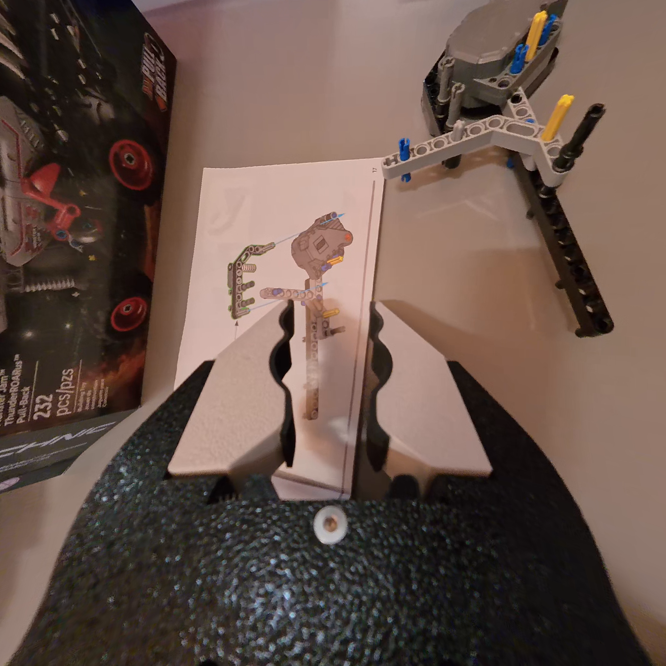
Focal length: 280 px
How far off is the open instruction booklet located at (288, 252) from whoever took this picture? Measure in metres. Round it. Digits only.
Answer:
0.18
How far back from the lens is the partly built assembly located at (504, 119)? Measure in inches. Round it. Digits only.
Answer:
5
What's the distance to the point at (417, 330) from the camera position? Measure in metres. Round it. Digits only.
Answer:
0.16
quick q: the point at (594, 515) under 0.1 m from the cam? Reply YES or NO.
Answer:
NO
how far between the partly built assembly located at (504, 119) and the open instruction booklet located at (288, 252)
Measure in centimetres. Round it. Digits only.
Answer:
13
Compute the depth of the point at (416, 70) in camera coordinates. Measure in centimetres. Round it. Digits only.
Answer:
17
